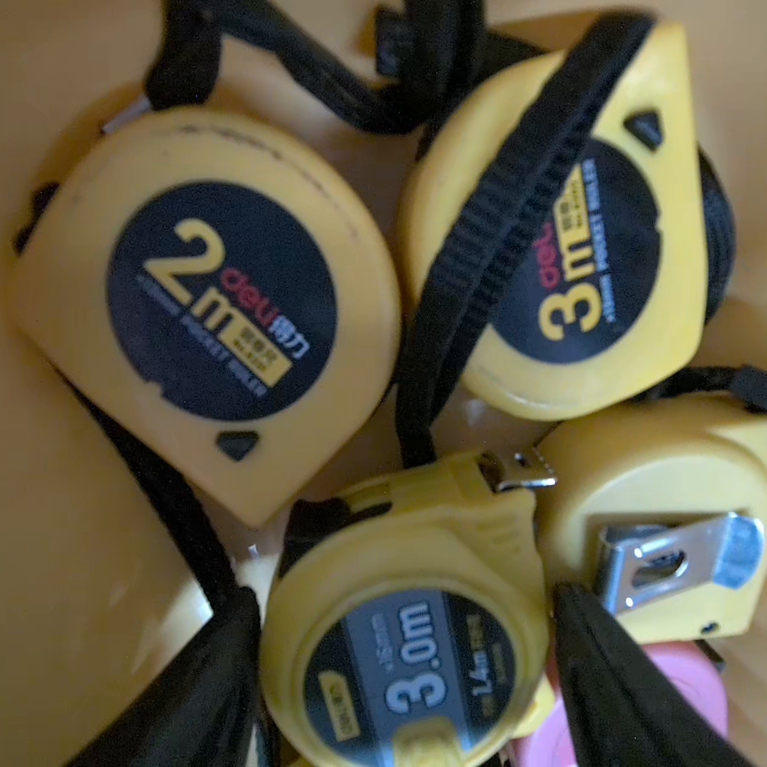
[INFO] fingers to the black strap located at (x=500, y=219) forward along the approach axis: 0.009 metres.
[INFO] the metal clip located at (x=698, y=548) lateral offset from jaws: Right by 0.063 metres.
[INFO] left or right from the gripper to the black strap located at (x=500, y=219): Right.
